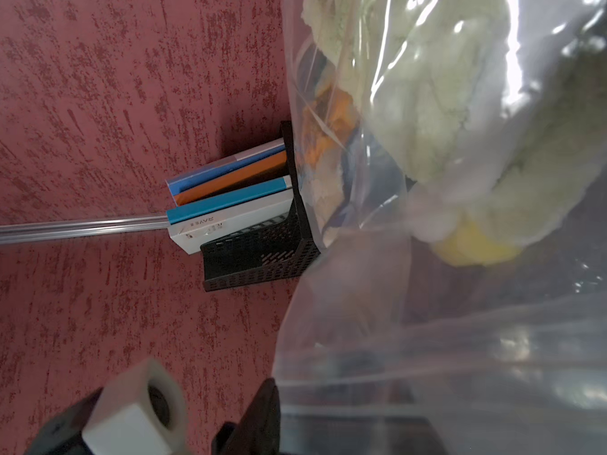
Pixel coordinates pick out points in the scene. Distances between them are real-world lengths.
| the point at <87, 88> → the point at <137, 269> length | 47 centimeters |
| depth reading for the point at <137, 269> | 90 centimeters |
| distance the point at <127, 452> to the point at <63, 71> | 62 centimeters |
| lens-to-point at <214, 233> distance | 62 centimeters |
